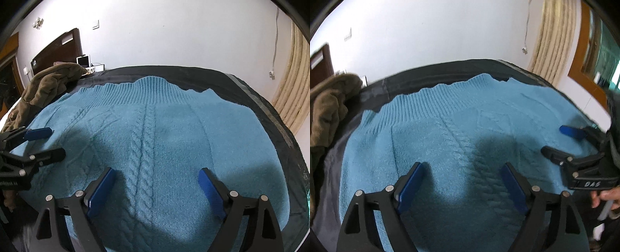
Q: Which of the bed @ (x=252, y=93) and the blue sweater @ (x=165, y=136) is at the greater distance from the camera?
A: The bed.
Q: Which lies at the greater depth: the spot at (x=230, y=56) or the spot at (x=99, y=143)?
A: The spot at (x=230, y=56).
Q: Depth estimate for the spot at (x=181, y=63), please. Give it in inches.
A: 30.9 inches.
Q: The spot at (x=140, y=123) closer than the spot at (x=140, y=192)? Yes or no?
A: No.
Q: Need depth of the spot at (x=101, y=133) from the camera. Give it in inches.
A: 5.8 inches.
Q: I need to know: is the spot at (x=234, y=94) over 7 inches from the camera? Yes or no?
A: Yes.
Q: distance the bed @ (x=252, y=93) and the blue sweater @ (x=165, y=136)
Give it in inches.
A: 16.3 inches.
